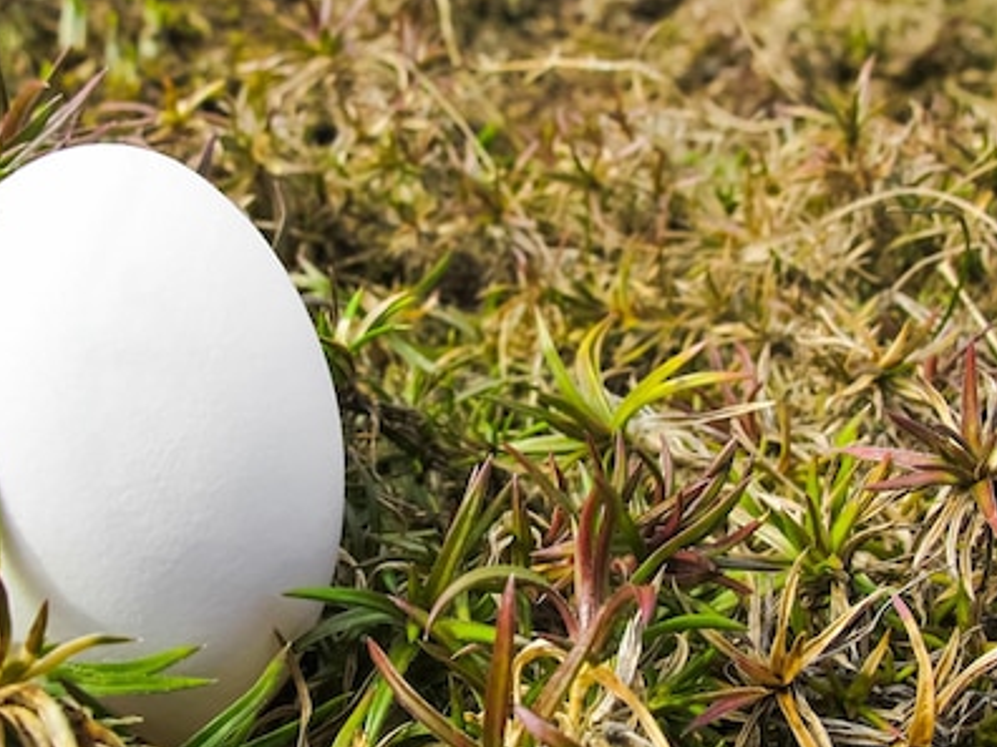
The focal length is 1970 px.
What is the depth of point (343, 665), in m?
0.210
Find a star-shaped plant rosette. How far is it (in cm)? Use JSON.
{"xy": [980, 474], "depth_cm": 20.9}
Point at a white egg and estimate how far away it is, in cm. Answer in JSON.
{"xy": [117, 418], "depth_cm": 18.7}
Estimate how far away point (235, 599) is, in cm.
19.3
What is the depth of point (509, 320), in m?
0.268
